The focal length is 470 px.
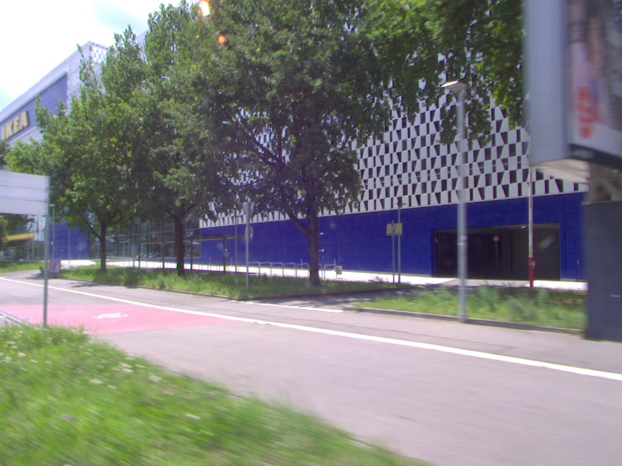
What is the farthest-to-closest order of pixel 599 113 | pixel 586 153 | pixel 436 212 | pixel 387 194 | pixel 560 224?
pixel 387 194 → pixel 436 212 → pixel 560 224 → pixel 599 113 → pixel 586 153

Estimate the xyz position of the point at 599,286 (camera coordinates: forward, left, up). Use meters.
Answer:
(7.68, -4.63, -0.84)

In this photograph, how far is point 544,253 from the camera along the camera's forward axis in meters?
34.3

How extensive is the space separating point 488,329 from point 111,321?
8.29 m

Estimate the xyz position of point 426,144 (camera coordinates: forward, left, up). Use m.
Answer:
(31.52, -7.70, 5.65)

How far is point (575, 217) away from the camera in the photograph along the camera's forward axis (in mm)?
25616

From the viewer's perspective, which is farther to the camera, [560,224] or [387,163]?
[387,163]

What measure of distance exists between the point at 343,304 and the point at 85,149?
69.2 ft

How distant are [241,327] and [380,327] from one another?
2768 mm

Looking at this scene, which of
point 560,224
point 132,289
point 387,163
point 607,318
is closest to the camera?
point 607,318

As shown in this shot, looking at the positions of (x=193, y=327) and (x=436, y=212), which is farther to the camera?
(x=436, y=212)

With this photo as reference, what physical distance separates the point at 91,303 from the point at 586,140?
13.8 meters

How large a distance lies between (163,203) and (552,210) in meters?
22.0

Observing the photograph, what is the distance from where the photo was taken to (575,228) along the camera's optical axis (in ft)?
84.0

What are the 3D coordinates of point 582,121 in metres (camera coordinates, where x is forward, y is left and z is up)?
(6.50, -3.68, 1.45)

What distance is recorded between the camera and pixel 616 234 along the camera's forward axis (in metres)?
7.54

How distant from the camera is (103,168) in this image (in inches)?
1033

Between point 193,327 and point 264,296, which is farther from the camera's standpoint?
point 264,296

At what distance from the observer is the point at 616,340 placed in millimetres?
7480

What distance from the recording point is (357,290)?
1861cm

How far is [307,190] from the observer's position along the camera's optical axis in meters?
19.7

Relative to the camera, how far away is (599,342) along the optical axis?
7.52 meters

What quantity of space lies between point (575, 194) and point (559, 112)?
22582 mm
